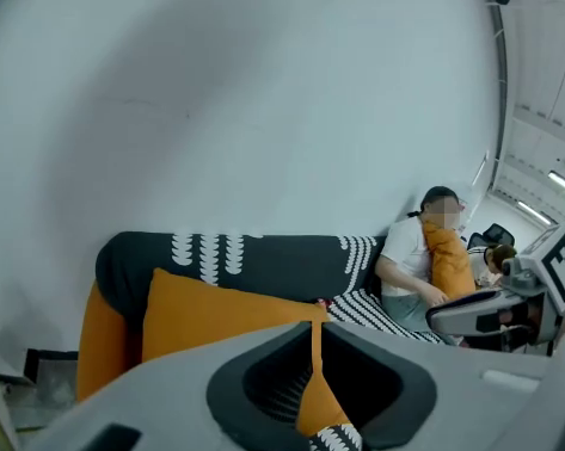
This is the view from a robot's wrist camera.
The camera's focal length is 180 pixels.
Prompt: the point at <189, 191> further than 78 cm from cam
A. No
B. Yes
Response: A

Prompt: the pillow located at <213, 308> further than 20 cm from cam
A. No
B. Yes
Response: B

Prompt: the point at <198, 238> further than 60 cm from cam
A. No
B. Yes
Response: A

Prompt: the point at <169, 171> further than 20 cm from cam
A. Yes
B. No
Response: A

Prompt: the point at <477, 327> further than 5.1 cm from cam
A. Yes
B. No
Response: A

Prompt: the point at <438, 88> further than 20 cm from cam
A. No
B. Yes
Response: B

